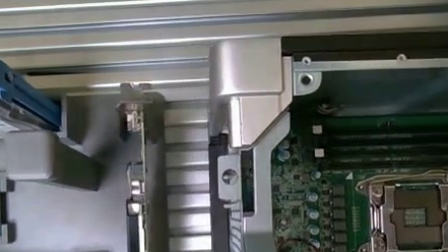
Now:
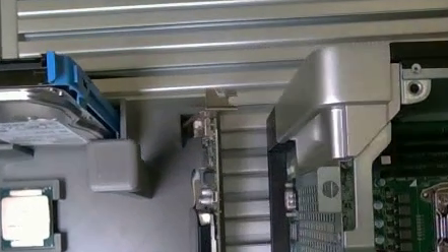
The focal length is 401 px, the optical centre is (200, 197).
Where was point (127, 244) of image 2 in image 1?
[73, 235]
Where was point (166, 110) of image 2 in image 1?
[108, 105]
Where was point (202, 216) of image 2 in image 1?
[132, 206]
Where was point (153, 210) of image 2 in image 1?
[98, 202]
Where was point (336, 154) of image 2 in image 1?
[234, 144]
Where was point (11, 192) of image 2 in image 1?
out of view
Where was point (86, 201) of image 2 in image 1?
[33, 193]
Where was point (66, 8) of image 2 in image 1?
[16, 6]
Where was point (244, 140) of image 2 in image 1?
[188, 134]
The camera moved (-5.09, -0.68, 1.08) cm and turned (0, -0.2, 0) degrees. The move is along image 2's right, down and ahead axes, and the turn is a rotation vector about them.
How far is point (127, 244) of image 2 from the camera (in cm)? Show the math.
In image 1: (73, 235)
Lens distortion: small
With the camera's turn undone = (73, 235) rotated by (0, 0.2, 0) degrees = (75, 235)
Disparity in x = 75 - 127 = -52 px
Pixels from centre = 75 - 200 = -125 px
Depth = (focal length × move right - pixels from centre × move ahead) / disparity = (401 × (-5.09) - (-125) × 1.08) / (-52) = (-2041.09 - (-135)) / (-52) = -1906.09 / (-52) = 36.7 cm
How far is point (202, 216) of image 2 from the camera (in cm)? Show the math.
In image 1: (132, 206)
Lens distortion: small
With the camera's turn undone = (132, 206) rotated by (0, 0.2, 0) degrees = (133, 206)
Disparity in x = 133 - 202 = -69 px
Pixels from centre = 133 - 200 = -67 px
Depth = (focal length × move right - pixels from centre × move ahead) / disparity = (401 × (-5.09) - (-67) × 1.08) / (-69) = (-2041.09 - (-72.36)) / (-69) = -1968.73 / (-69) = 28.5 cm
